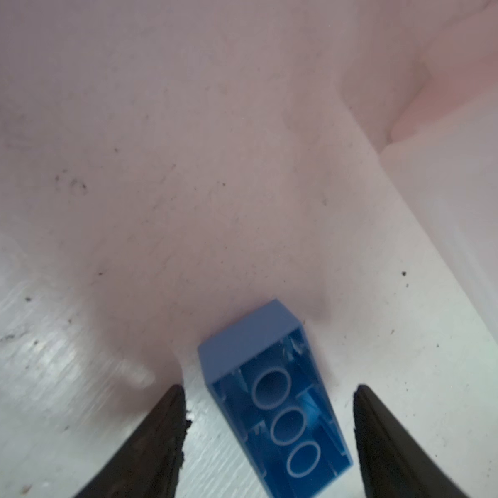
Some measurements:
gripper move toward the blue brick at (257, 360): Left by 0.00 m / up by 0.02 m / back by 0.00 m.
